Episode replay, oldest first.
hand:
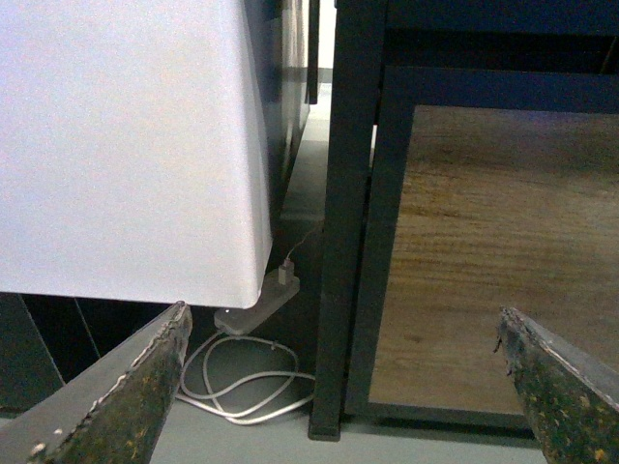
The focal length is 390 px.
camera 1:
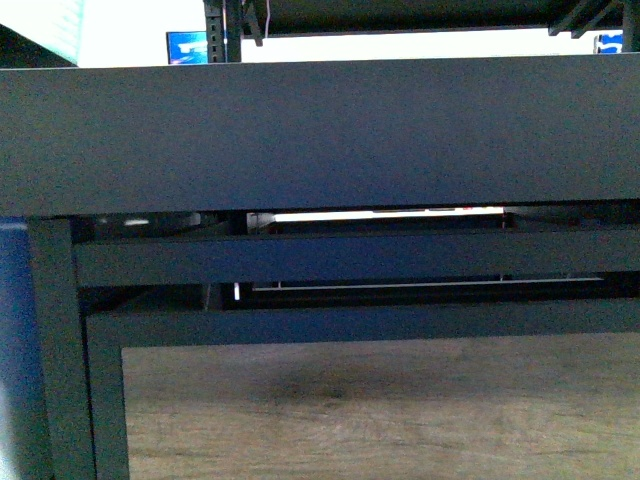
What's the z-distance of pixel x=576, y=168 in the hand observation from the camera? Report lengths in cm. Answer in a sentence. It's roughly 35.8 centimetres from the lens.
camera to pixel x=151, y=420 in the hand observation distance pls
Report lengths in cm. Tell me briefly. Depth: 8.0 centimetres.
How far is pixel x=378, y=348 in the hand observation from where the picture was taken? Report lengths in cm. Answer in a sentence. That's 51.1 centimetres.
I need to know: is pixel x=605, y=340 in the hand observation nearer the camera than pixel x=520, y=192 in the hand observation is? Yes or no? no
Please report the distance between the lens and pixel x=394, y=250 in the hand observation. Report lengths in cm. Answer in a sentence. It's 42.3 centimetres away.
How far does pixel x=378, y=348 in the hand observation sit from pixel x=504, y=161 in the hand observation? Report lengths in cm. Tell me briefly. Looks like 28.1 centimetres.
